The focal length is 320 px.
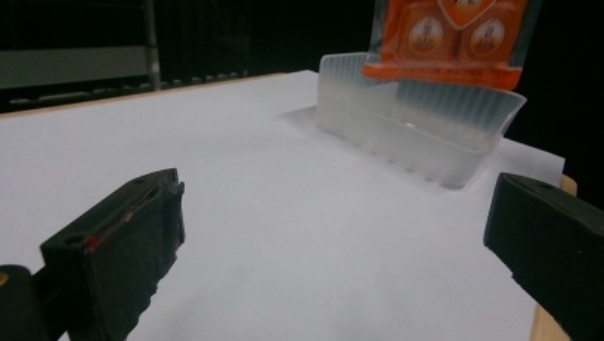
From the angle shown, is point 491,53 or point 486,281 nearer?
point 486,281

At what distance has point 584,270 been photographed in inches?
2.57

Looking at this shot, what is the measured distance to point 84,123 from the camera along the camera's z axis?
1.212 feet

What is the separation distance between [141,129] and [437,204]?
0.342m

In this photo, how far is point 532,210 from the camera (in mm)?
77

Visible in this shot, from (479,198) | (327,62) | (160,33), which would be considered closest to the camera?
(479,198)

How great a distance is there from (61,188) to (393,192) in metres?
0.303

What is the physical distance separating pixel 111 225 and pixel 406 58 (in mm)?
419

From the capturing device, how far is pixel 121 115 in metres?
0.401

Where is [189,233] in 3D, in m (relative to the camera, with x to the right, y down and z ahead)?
(-0.085, 0.048, 0.242)

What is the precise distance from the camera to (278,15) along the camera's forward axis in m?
1.458

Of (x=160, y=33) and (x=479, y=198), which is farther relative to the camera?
(x=160, y=33)

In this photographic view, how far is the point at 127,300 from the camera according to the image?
0.223ft

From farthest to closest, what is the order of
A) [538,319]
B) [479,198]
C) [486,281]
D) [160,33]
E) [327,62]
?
[160,33]
[327,62]
[479,198]
[486,281]
[538,319]

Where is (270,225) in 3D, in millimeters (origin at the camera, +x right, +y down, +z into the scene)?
(-25, 45, 263)

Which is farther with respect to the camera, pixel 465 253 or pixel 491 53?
pixel 491 53

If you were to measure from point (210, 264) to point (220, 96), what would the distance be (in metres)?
0.351

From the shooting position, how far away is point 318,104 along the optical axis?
43.6 cm

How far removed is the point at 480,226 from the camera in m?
0.302

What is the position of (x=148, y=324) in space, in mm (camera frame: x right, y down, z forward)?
(-85, 86, 177)

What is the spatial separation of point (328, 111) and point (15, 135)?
0.346 metres

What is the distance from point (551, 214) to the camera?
0.072 meters

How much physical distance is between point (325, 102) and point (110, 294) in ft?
1.275
